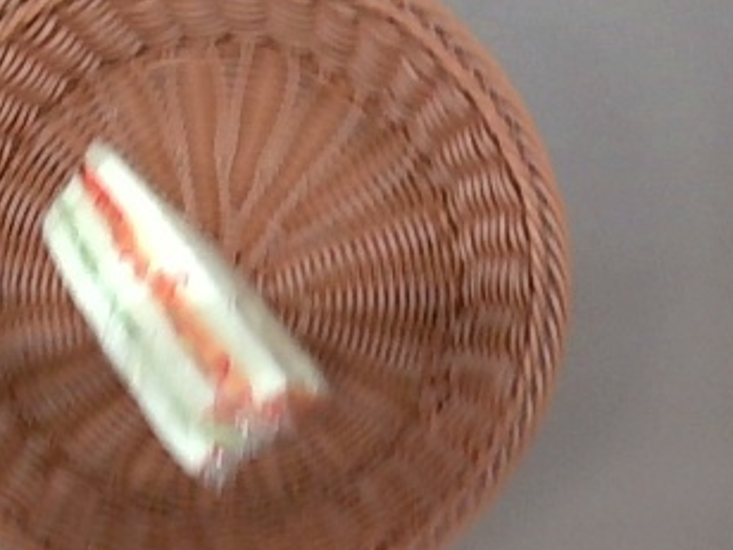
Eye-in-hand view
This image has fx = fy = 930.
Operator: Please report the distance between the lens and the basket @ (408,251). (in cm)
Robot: Estimated at 43.0 cm.
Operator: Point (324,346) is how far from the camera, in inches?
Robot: It's roughly 16.9 in from the lens.
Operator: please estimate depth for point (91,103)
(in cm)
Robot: Estimated at 40.4 cm.
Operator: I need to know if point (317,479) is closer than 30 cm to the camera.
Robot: Nope
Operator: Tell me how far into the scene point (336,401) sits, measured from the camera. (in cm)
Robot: I'd say 43.6 cm.
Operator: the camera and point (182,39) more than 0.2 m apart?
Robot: Yep
